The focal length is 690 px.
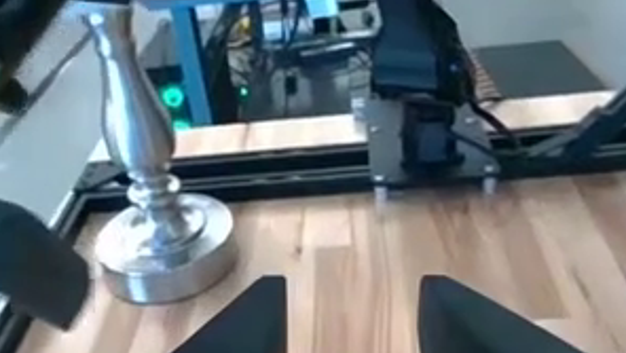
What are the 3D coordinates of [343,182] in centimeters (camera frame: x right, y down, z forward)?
(3.1, 0.7, 70.8)

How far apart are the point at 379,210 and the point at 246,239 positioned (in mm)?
134

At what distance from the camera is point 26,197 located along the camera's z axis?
8.378ft

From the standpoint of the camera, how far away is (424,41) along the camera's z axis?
0.627m

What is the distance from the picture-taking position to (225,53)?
215.9 centimetres

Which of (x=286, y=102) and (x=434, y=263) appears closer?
(x=434, y=263)

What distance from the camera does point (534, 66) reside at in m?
2.959

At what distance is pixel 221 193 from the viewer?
71.7cm

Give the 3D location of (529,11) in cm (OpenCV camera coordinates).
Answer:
(111.2, -84.6, 354.9)

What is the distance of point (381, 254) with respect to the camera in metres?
0.615

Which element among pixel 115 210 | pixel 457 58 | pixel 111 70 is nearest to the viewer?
pixel 111 70

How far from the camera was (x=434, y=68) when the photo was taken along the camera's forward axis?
2.094 ft

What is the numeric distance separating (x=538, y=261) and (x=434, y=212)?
11.6cm

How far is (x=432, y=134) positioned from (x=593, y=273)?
0.202 m

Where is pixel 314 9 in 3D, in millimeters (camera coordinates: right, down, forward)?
(2, -409, 1692)

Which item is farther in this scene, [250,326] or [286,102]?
[286,102]

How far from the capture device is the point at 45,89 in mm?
3536

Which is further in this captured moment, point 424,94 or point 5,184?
point 5,184

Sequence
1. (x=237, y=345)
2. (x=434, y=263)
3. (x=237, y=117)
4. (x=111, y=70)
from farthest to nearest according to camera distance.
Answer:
(x=237, y=117), (x=434, y=263), (x=111, y=70), (x=237, y=345)

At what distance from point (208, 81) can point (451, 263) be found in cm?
136.0

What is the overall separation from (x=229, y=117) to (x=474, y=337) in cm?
209.8

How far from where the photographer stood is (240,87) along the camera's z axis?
8.415 feet

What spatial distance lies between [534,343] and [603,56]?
3137mm
